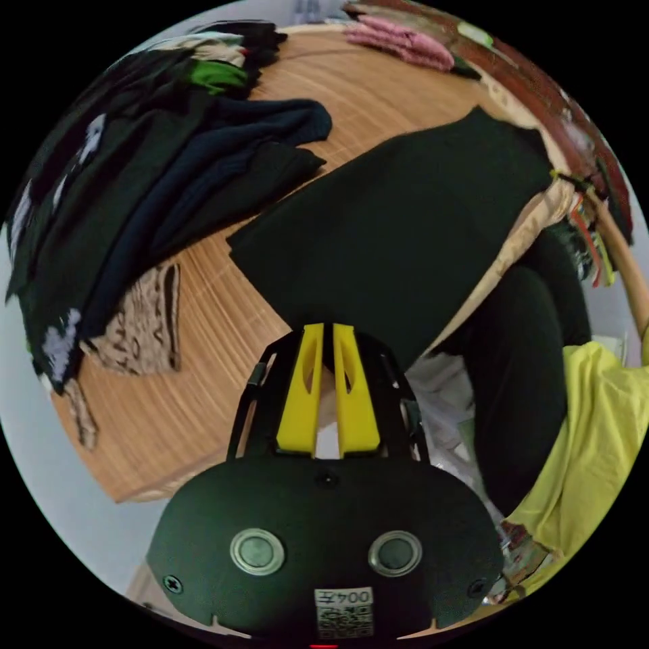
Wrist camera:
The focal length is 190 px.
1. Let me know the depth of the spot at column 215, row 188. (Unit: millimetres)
222 mm.
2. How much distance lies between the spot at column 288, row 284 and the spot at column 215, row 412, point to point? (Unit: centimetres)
21.3 cm
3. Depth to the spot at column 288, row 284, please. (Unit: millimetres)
It's about 229 mm away.
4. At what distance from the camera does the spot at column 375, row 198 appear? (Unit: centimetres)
Its depth is about 23.7 cm.
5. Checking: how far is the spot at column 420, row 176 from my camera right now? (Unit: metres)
I'd say 0.241 m.
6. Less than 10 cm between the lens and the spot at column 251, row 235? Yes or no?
No
